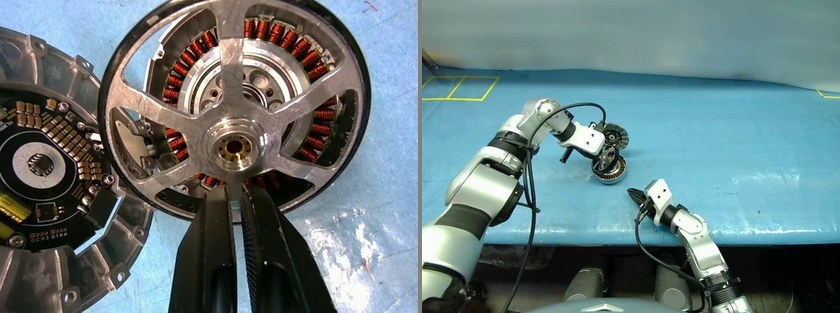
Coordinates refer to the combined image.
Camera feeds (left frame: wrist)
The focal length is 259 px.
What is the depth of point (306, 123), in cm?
10.1
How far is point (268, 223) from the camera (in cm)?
7.1
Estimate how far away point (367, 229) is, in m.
0.136
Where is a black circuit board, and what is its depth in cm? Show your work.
Pixel: (49, 175)
Opposite edges: (54, 99), (54, 246)
Size in the image = 246 - 99 = 147 px
Real size ≈ 5.3 cm
Depth = focal length * real size / size in the image = 259 * 5.3 / 147 = 9.3 cm
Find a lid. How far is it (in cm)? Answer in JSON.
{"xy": [61, 195], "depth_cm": 8.9}
